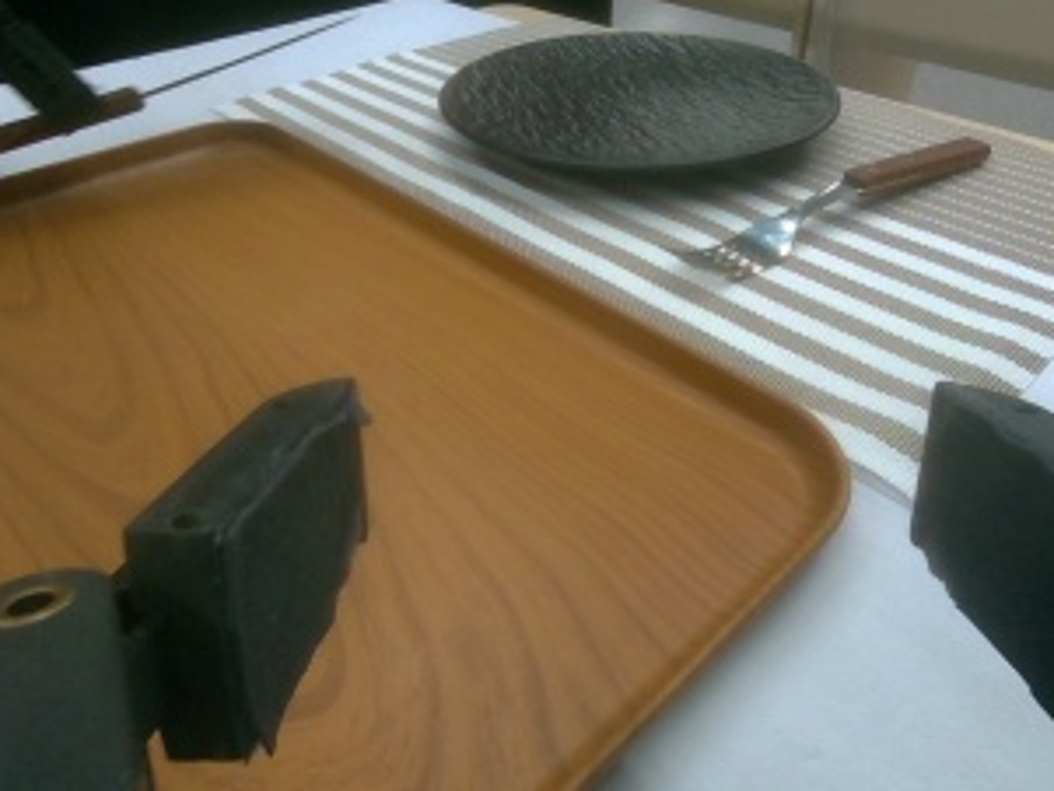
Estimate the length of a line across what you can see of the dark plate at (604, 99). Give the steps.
Physical size ~ 20.5 cm
Opposite edges: (439, 101), (838, 101)
Apparent size = 838 - 439 = 399 px
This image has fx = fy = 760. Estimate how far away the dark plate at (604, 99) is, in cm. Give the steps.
Depth = focal length * physical size / apparent size = 760 * 20.5 / 399 = 39.0 cm
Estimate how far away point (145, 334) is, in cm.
26.6
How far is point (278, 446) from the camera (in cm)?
7.6
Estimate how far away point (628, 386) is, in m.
0.24
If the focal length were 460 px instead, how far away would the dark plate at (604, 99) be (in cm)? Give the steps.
Depth = focal length * physical size / apparent size = 460 * 20.5 / 399 = 23.6 cm
